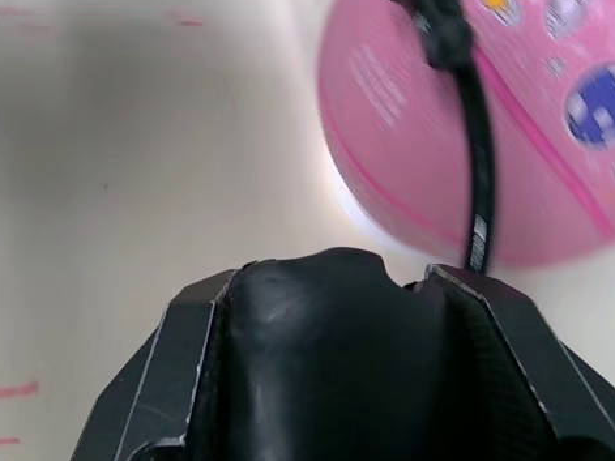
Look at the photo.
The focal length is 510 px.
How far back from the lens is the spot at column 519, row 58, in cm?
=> 17.5
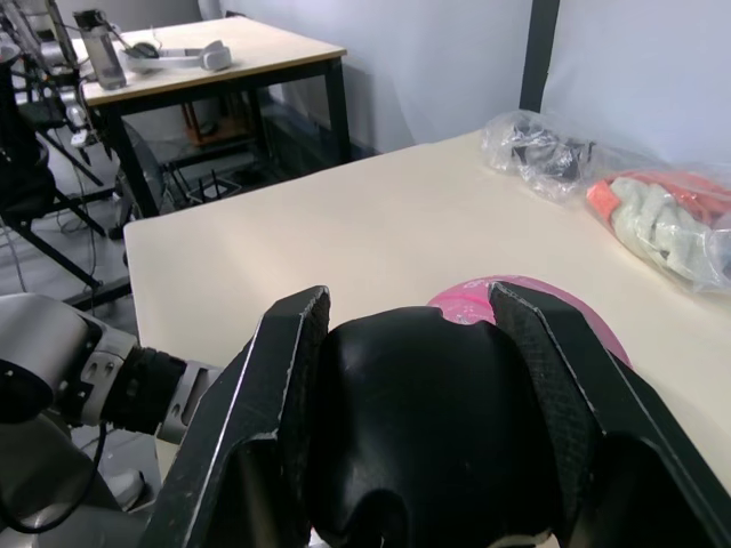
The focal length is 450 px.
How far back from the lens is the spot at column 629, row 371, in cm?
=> 6.4
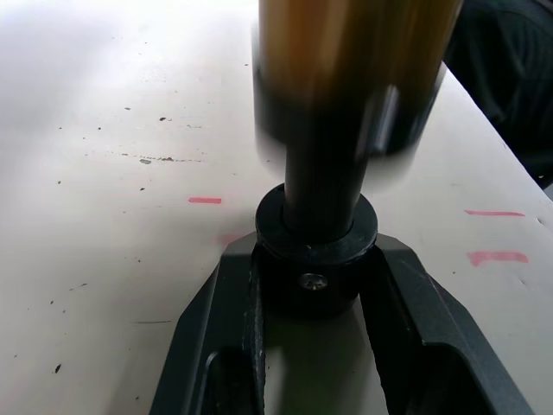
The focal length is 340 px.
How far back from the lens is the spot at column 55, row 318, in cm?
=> 8.9
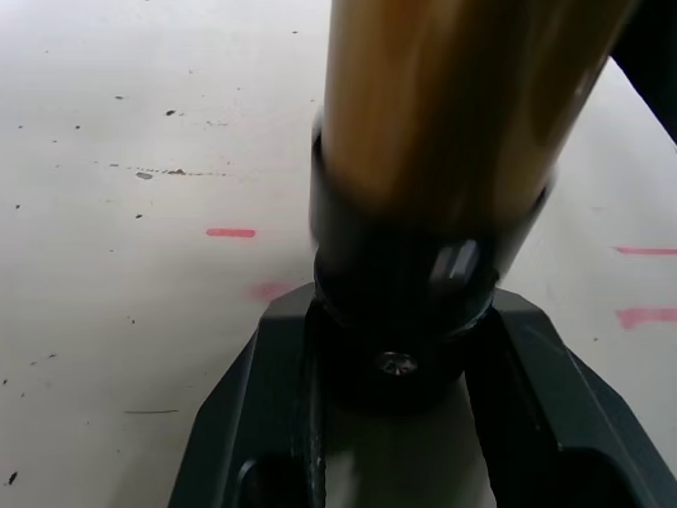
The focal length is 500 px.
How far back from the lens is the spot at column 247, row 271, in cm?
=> 11.2
